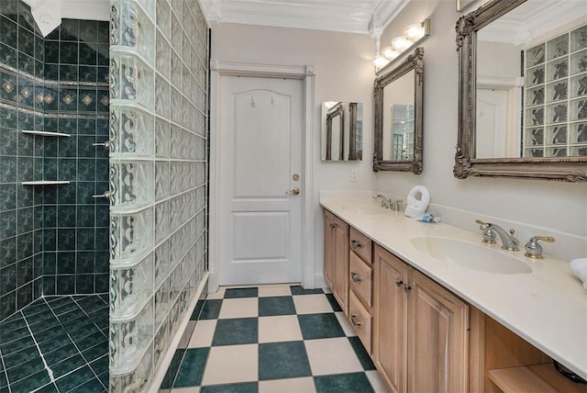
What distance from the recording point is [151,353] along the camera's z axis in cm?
125

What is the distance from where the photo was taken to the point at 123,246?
1.01 metres

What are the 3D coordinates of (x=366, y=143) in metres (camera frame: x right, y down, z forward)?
(0.70, -0.50, 2.77)

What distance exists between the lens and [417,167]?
2010 millimetres

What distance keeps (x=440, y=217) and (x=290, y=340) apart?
125 cm

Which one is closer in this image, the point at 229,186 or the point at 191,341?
the point at 191,341

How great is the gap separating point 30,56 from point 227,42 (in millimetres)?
1517

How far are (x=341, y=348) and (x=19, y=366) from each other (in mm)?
1854

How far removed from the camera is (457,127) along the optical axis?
1.66 m

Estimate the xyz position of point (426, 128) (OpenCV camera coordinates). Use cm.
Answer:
(90, -46, 196)

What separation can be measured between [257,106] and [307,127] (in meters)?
0.52

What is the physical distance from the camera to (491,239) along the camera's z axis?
1292 mm

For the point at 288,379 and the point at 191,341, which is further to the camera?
the point at 191,341

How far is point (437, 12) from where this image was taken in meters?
1.84

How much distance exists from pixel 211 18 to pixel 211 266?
218 centimetres

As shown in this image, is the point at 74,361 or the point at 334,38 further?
the point at 334,38

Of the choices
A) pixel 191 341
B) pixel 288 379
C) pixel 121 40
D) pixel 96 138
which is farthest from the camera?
pixel 96 138

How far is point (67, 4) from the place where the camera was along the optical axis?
7.66 ft

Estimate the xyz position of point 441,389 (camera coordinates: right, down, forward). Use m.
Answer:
(0.48, 0.63, 0.95)

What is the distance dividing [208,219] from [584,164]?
2416 millimetres

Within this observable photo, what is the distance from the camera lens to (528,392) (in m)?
0.73

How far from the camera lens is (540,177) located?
115cm

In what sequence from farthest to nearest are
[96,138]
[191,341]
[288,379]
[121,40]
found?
[96,138]
[191,341]
[288,379]
[121,40]
